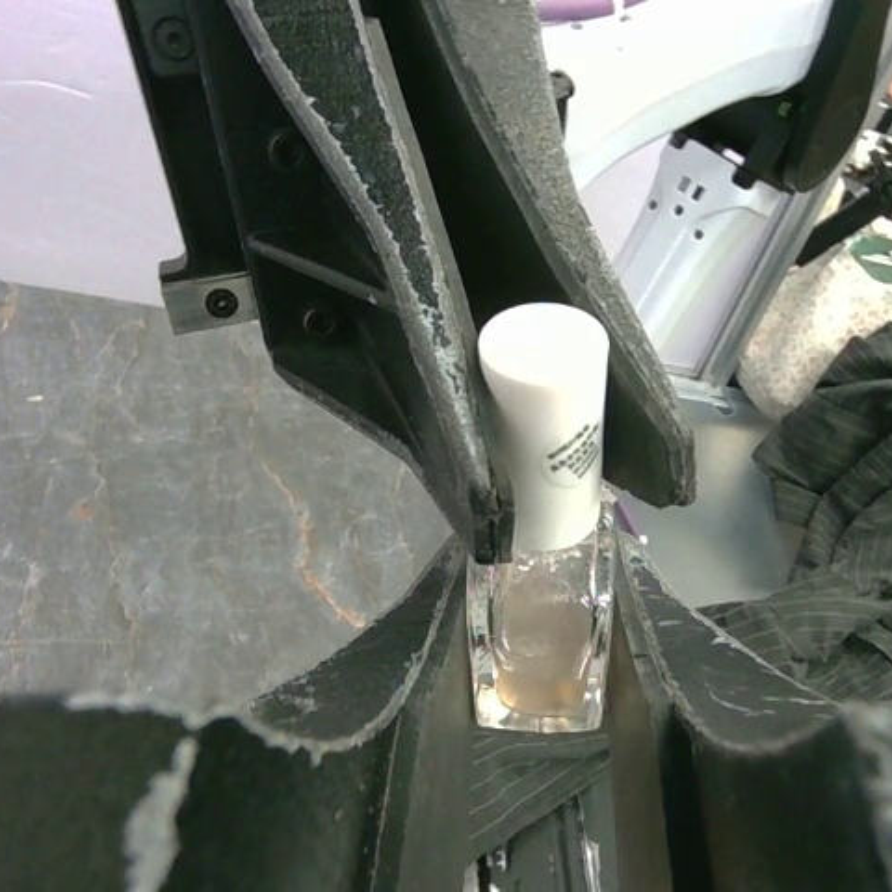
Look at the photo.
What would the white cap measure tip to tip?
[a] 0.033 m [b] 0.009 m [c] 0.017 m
[a]
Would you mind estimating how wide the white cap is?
0.013 m
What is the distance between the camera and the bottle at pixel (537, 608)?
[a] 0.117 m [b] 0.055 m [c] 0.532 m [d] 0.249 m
[a]
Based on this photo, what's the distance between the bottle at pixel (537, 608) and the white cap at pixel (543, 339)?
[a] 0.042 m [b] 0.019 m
[a]
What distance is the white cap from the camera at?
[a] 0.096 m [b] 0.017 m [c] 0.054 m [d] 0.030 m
[a]
